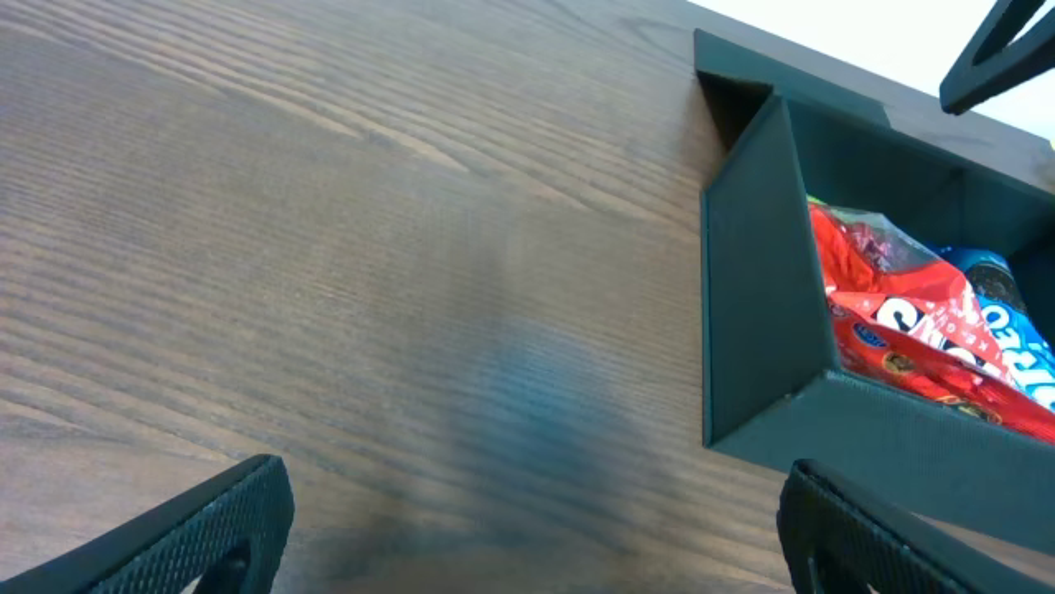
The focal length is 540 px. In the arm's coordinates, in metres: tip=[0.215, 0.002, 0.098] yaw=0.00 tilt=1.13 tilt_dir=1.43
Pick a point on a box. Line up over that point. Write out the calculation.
Box: at (793, 410)
Spot straight below the gripper: (436, 588)
Offset right in the picture: about 0.121 m
Offset up in the picture: about 0.058 m
Picture right, in the arm's axes = (cos(yaw), sin(yaw)) = (cos(0.00), sin(0.00)) = (1.000, 0.000)
Picture up, in the arm's axes = (-sin(yaw), cos(yaw)) = (0.000, 1.000)
Move = offset right * picture right + offset up * picture up = 0.121 * (1.000, 0.000) + 0.058 * (0.000, 1.000) = (0.121, 0.058) m
New position = tip + move = (0.215, 0.002) + (0.121, 0.058) = (0.336, 0.060) m
Length of the move = sqrt(0.121^2 + 0.058^2) = 0.134 m
Lined up already (within 0.02 m)? 0.134 >= 0.02, so no
